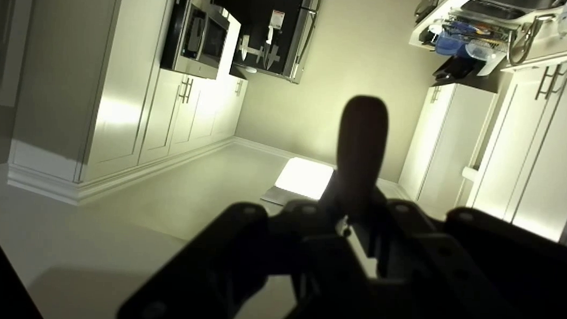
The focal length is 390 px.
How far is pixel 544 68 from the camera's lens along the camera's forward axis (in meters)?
2.05

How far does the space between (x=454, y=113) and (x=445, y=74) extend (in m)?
0.67

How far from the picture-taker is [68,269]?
1.15m

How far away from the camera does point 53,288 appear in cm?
104.8

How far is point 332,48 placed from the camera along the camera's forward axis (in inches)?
165.15

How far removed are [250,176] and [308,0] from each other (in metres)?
1.62

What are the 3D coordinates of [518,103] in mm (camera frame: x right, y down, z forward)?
(1376, -332, 2330)

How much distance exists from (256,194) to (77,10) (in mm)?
1551

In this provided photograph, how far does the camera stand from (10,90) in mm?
1107

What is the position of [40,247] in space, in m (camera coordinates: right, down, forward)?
(-0.758, 0.274, 1.217)

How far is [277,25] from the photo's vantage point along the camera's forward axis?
3460 mm

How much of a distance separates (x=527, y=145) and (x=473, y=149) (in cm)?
143.4

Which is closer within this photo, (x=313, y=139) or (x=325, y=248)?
(x=325, y=248)

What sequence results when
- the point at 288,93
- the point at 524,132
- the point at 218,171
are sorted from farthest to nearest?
the point at 288,93 → the point at 218,171 → the point at 524,132

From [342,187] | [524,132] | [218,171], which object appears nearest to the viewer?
[342,187]

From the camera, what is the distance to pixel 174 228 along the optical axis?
1.68 meters

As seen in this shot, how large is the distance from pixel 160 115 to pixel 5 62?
1115 millimetres

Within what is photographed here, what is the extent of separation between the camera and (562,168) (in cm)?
164.2

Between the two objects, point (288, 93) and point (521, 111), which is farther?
point (288, 93)

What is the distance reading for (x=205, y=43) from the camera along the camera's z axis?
7.779 feet

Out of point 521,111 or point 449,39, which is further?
point 449,39

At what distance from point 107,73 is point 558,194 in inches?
73.63

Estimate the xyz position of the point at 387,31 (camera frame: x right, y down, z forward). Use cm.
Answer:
(109.9, -134.7, 415.5)
